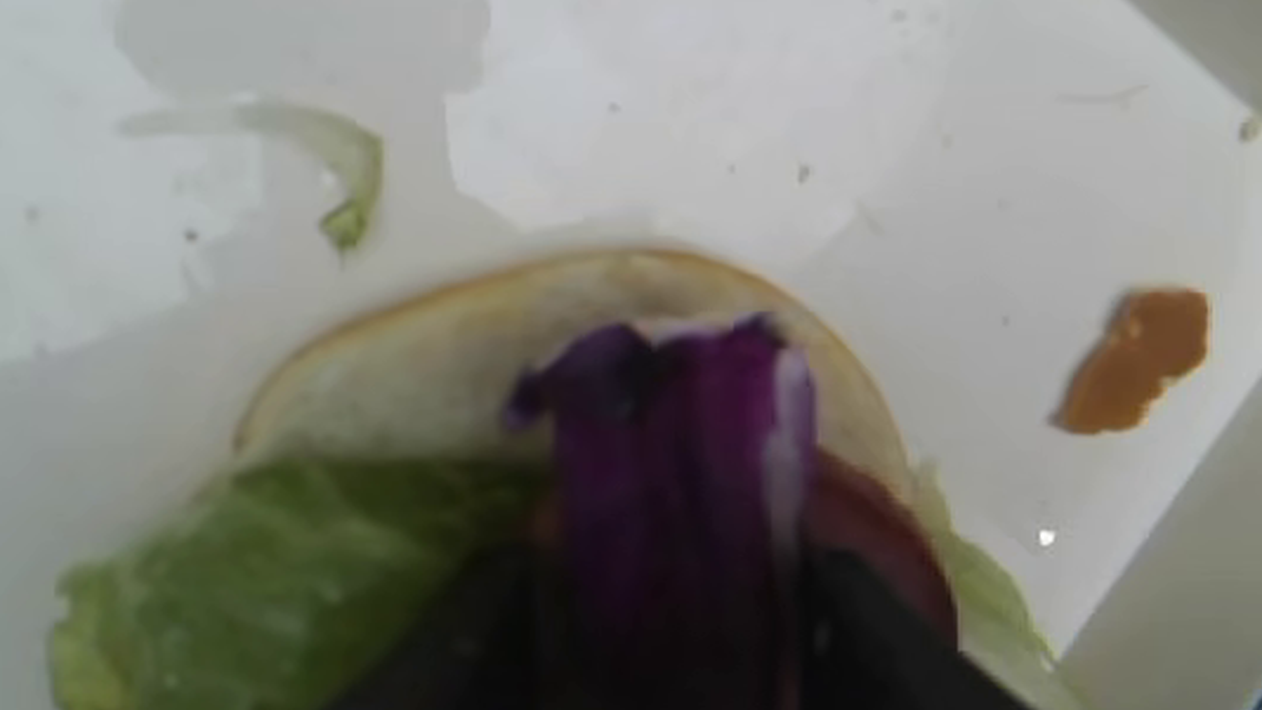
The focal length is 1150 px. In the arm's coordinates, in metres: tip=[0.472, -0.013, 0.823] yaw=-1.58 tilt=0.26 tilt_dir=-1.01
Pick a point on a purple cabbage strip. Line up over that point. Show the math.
Purple cabbage strip: pixel (682, 567)
Where the gripper would land: (670, 636)
Error right in the picture ≈ -0.002 m
Error up in the picture ≈ 0.012 m
Picture right, in the arm's axes = (cos(yaw), sin(yaw)) = (cos(-1.58), sin(-1.58)) = (-0.009, -1.000)
Picture up, in the arm's axes = (-sin(yaw), cos(yaw)) = (1.000, -0.009)
Move = error right * picture right + error up * picture up = -0.002 * (-0.009, -1.000) + 0.012 * (1.000, -0.009) = (0.012, 0.002) m
Goal = tip + move = (0.472, -0.013) + (0.012, 0.002) = (0.484, -0.011) m
Length of the move = sqrt(0.012^2 + 0.002^2) = 0.012 m
Lined up to begin with (within 0.02 m)? 0.012 < 0.02, so yes
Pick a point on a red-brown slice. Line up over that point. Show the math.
Red-brown slice: pixel (885, 543)
Where the gripper would land: (670, 636)
Error right in the picture ≈ 0.023 m
Error up in the picture ≈ 0.008 m
Picture right, in the arm's axes = (cos(yaw), sin(yaw)) = (cos(-1.58), sin(-1.58)) = (-0.009, -1.000)
Picture up, in the arm's axes = (-sin(yaw), cos(yaw)) = (1.000, -0.009)
Move = error right * picture right + error up * picture up = 0.023 * (-0.009, -1.000) + 0.008 * (1.000, -0.009) = (0.008, -0.023) m
Goal = tip + move = (0.472, -0.013) + (0.008, -0.023) = (0.480, -0.036) m
Length of the move = sqrt(0.008^2 + (-0.023)^2) = 0.024 m
Lined up to begin with (within 0.02 m)? 0.024 >= 0.02, so no
